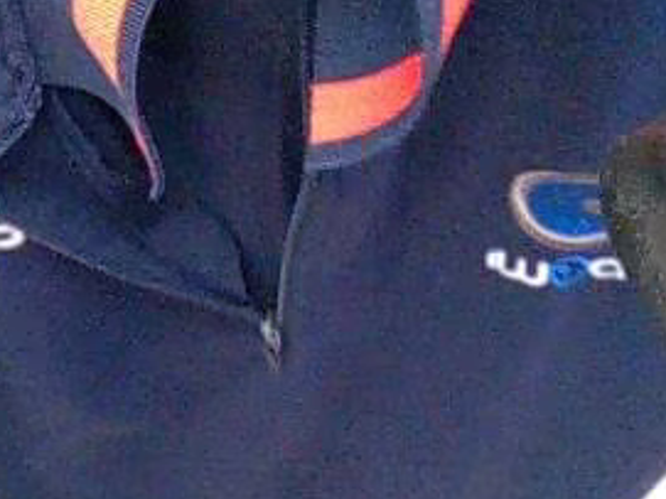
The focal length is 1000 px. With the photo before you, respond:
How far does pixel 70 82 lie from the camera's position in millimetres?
210

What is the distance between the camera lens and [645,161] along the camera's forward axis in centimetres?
10.2

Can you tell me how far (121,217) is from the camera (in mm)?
251

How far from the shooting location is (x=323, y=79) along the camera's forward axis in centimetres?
19.4

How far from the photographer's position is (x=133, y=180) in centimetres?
24.5

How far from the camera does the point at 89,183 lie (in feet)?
0.80

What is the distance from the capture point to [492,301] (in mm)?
273

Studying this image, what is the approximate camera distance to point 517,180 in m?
0.23

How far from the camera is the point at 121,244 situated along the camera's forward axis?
25.3cm
